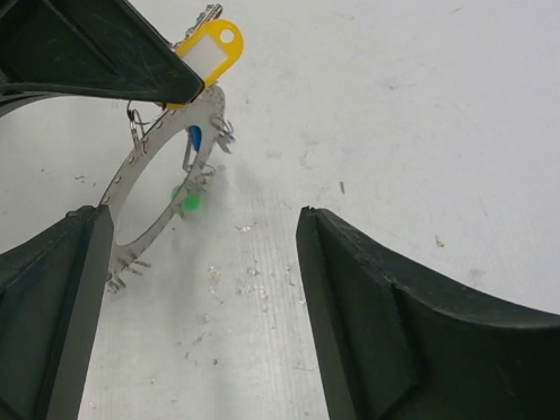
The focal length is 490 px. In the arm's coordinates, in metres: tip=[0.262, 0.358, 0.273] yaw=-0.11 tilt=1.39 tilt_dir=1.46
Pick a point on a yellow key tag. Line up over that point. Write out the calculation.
Yellow key tag: pixel (210, 50)
Spot straight below the gripper: (213, 350)
Error right in the picture ≈ 0.002 m
Error up in the picture ≈ 0.091 m
Picture right, in the arm's axes = (cos(yaw), sin(yaw)) = (cos(-0.11), sin(-0.11)) = (0.994, -0.110)
Picture up, in the arm's axes = (-sin(yaw), cos(yaw)) = (0.110, 0.994)
Move = error right × picture right + error up × picture up = 0.002 × (0.994, -0.110) + 0.091 × (0.110, 0.994) = (0.012, 0.090) m
Target = tip + move = (0.262, 0.358) + (0.012, 0.090) = (0.274, 0.448) m
Distance to move = √(0.012² + 0.090²) = 0.091 m
Lined up before the move (within 0.02 m)? 0.091 ≥ 0.02, so no
